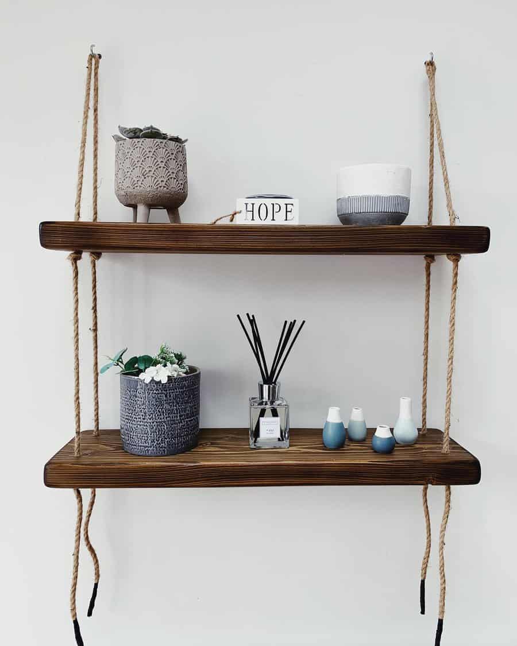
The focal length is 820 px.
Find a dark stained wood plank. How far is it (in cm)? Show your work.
Position in the image: (262, 238)
Endpoints: (39, 238), (489, 241)
Span in the image = sqrt((489 - 39)**2 + (241 - 238)**2) = 450 px
Real span ~ 64.8 cm
Depth = focal length * real span / span in the image = 820 * 64.8 / 450 = 118.1 cm
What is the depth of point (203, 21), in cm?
134.0
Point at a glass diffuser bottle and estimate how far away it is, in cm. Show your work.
Position in the image: (269, 389)
Endpoints: (254, 315), (268, 447)
Span in the image = sqrt((268 - 254)**2 + (447 - 315)**2) = 133 px
Real span ~ 20.5 cm
Depth = focal length * real span / span in the image = 820 * 20.5 / 133 = 126.4 cm
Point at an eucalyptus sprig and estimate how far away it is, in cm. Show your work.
Position in the image: (148, 362)
Endpoints: (102, 366), (186, 358)
Span in the image = sqrt((186 - 102)**2 + (366 - 358)**2) = 84 px
Real span ~ 12.9 cm
Depth = focal length * real span / span in the image = 820 * 12.9 / 84 = 125.9 cm
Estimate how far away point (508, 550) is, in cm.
140.5
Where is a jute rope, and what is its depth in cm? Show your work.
Position in the image: (96, 360)
Endpoints: (82, 645), (91, 57)
Span in the image = sqrt((91 - 82)**2 + (645 - 57)**2) = 588 px
Real span ~ 91.1 cm
Depth = focal length * real span / span in the image = 820 * 91.1 / 588 = 127.0 cm
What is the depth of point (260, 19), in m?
1.344
